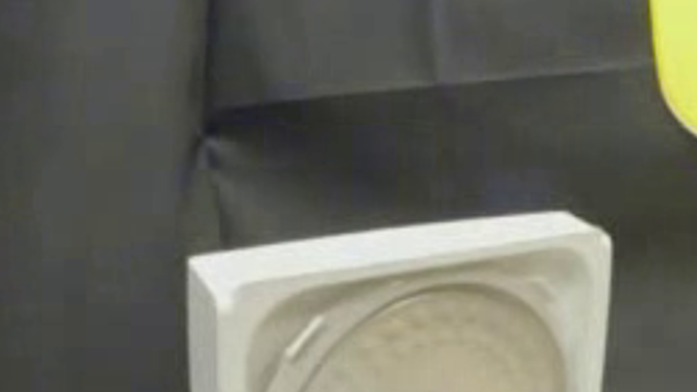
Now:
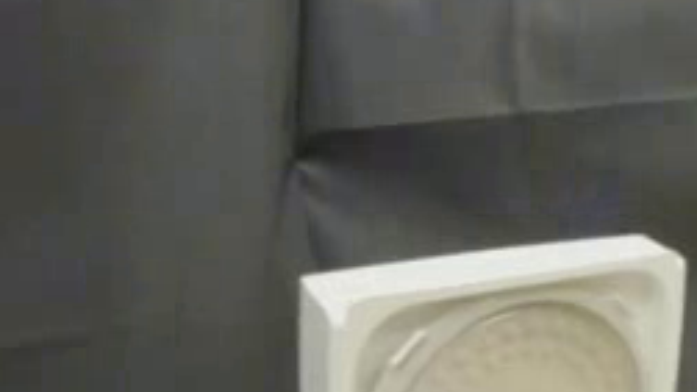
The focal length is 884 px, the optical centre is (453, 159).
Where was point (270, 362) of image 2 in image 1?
[167, 349]
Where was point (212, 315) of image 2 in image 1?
[115, 299]
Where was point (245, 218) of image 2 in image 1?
[152, 196]
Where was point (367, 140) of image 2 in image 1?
[277, 114]
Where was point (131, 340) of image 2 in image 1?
[34, 326]
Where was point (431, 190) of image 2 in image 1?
[345, 167]
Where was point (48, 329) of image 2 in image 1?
out of view
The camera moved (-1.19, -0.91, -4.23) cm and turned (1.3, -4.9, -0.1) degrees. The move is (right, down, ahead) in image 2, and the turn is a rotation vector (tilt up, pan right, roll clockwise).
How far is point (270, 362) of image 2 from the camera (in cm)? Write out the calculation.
Match in image 1: (167, 349)
Lens distortion: too large to triangulate
Estimated depth ≈ 109.1 cm
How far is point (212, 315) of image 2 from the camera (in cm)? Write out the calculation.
Match in image 1: (115, 299)
Lens distortion: too large to triangulate
Estimated depth ≈ 101.4 cm
